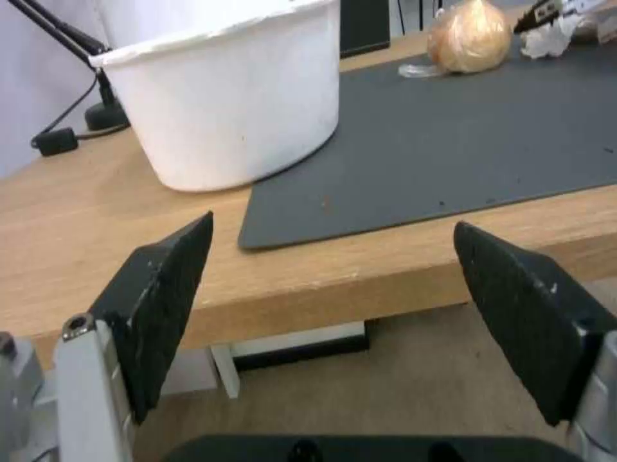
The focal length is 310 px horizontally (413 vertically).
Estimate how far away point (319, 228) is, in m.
0.192
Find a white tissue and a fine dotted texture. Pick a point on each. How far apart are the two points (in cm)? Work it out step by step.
White tissue: pixel (547, 40), depth: about 36.2 cm
Fine dotted texture: pixel (421, 149), depth: about 24.3 cm
Gap across the image: about 22.7 cm
Depth gap = 36.2 - 24.3 = 11.9 cm
Straight-line distance = sqrt(gap across the image^2 + depth gap^2) = sqrt(22.7^2 + 11.9^2) = 25.6 cm
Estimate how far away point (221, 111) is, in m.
0.221
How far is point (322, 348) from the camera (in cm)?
111.4
